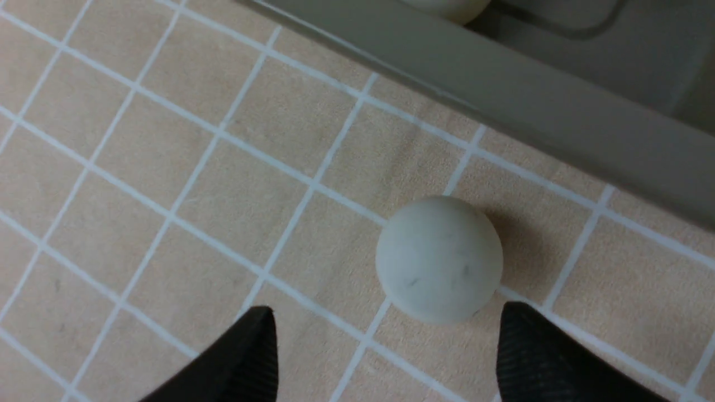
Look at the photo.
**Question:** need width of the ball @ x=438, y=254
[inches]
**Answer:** 1.5 inches

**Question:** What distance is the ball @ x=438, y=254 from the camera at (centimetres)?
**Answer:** 14.5 centimetres

